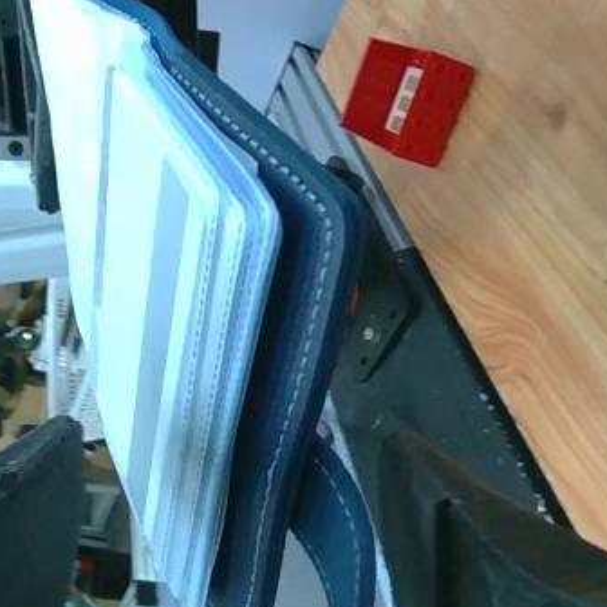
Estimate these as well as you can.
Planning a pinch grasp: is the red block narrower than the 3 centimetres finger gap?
no
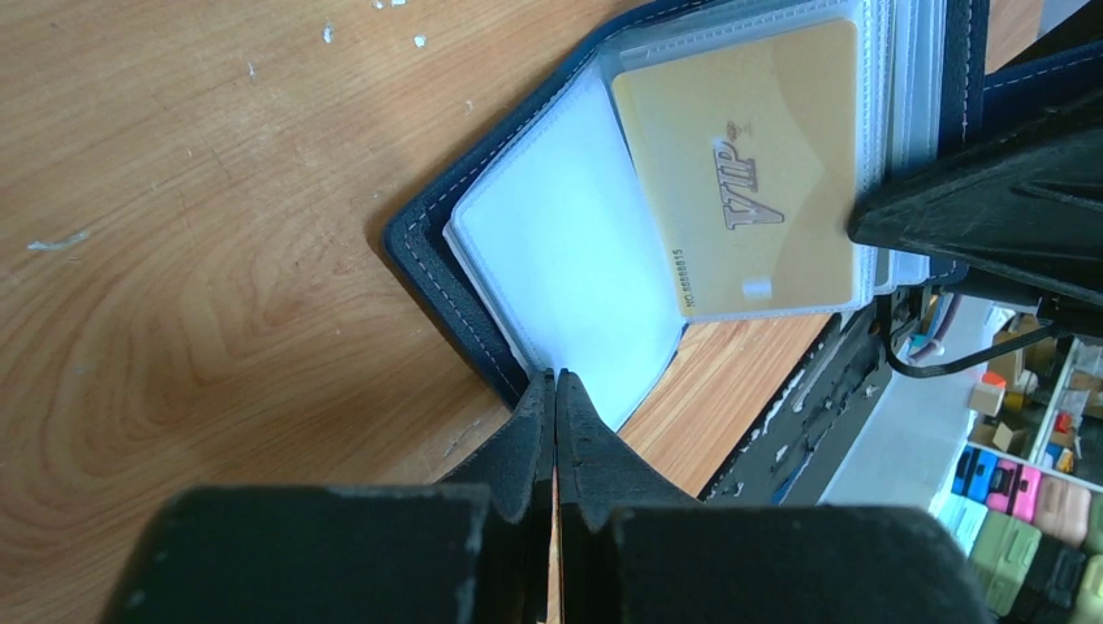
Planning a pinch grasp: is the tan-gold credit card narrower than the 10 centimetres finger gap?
yes
